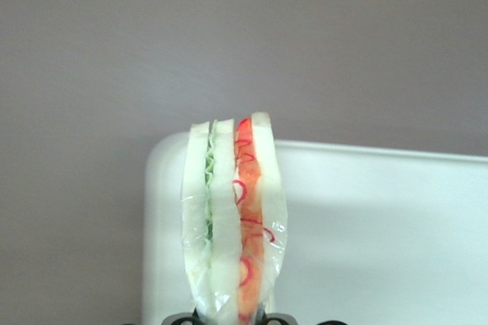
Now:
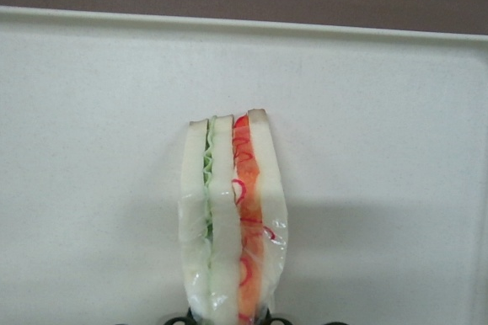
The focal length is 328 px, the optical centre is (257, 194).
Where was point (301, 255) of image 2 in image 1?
[415, 307]
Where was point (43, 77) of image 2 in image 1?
hidden
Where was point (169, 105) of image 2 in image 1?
[337, 200]
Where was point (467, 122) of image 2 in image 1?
out of view
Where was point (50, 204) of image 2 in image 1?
hidden
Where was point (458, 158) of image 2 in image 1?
out of view
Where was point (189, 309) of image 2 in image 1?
on the gripper
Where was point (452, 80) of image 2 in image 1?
out of view
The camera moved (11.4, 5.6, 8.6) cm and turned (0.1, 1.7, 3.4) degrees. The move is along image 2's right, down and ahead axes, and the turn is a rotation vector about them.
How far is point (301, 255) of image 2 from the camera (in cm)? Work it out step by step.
Same point in image 1: (415, 307)
Lens distortion: small
Corrected for the turn = (415, 307) rotated by (-0.1, -1.7, -3.4) degrees = (410, 297)
Parallax in x = 410 − 301 = 109 px
Pixels from centre = 410 − 257 = 153 px
Depth = (focal length × move right − pixels from centre × move ahead) ÷ parallax = (328 × 11.4 − 153 × 8.6) ÷ 109 = (3739.2 − 1315.8) ÷ 109 = 2423.4 ÷ 109 = 22.2 cm
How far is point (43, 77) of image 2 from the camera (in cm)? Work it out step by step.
Same point in image 1: hidden, so can't triangulate
Depth ≈ 19.0 cm
